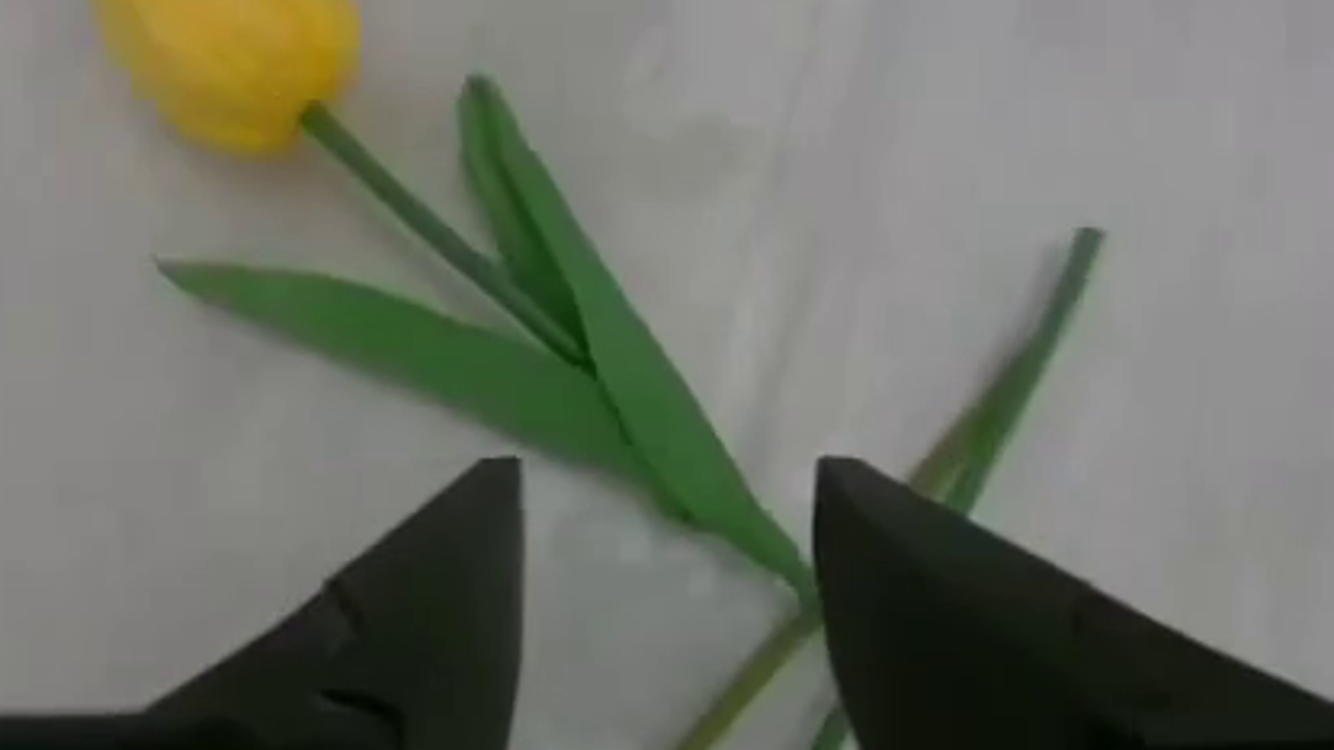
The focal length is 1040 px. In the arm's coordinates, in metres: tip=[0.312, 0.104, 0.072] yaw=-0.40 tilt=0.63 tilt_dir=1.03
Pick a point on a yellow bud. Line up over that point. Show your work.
Yellow bud: at (213, 27)
Spot straight below the gripper: (585, 540)
Offset right in the picture ≈ -0.065 m
Offset up in the picture ≈ 0.079 m
Picture right, in the arm's axes = (cos(yaw), sin(yaw)) = (cos(-0.40), sin(-0.40)) = (0.921, -0.389)
Picture up, in the arm's axes = (-sin(yaw), cos(yaw)) = (0.389, 0.921)
Move = offset right × picture right + offset up × picture up = -0.065 × (0.921, -0.389) + 0.079 × (0.389, 0.921) = (-0.029, 0.098) m
New position = tip + move = (0.312, 0.104) + (-0.029, 0.098) = (0.283, 0.202) m
Length of the move = √((-0.029)² + 0.098²) = 0.102 m
Lined up before the move (within 0.02 m)? 0.102 ≥ 0.02, so no
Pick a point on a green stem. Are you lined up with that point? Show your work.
Green stem: at (751, 674)
Spot straight below the gripper: (585, 540)
Offset right in the picture ≈ 0.030 m
Offset up in the picture ≈ -0.023 m
Picture right, in the arm's axes = (cos(yaw), sin(yaw)) = (cos(-0.40), sin(-0.40)) = (0.921, -0.389)
Picture up, in the arm's axes = (-sin(yaw), cos(yaw)) = (0.389, 0.921)
Move = offset right × picture right + offset up × picture up = 0.030 × (0.921, -0.389) + (-0.023) × (0.389, 0.921) = (0.019, -0.033) m
New position = tip + move = (0.312, 0.104) + (0.019, -0.033) = (0.331, 0.071) m
Length of the move = √(0.019² + (-0.033)²) = 0.038 m
Lined up (within 0.02 m)? 0.038 ≥ 0.02, so no
